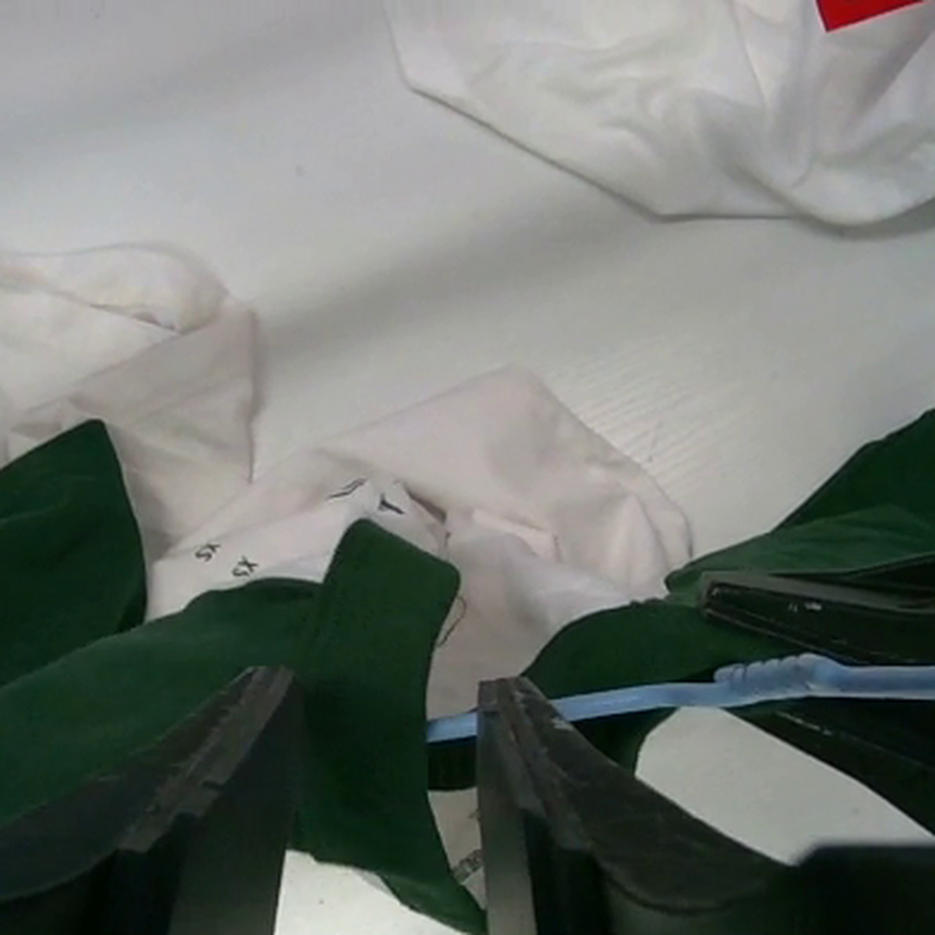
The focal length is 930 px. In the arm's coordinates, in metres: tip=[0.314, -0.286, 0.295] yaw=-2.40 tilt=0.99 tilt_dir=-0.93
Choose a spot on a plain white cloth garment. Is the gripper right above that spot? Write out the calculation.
Plain white cloth garment: at (691, 105)
Going straight down, the gripper lands at: (316, 682)
Gap right in the image ≈ 0.175 m
Gap up in the image ≈ 0.275 m
Image right, in the arm's axes = (cos(yaw), sin(yaw)) = (cos(-2.40), sin(-2.40)) = (-0.737, -0.675)
Image up, in the arm's axes = (-sin(yaw), cos(yaw)) = (0.675, -0.737)
Move = gap right × image right + gap up × image up = 0.175 × (-0.737, -0.675) + 0.275 × (0.675, -0.737) = (0.057, -0.321) m
Goal = tip + move = (0.314, -0.286) + (0.057, -0.321) = (0.371, -0.607) m
Distance to move = √(0.057² + (-0.321)²) = 0.326 m
Lined up (within 0.02 m)? 0.326 ≥ 0.02, so no
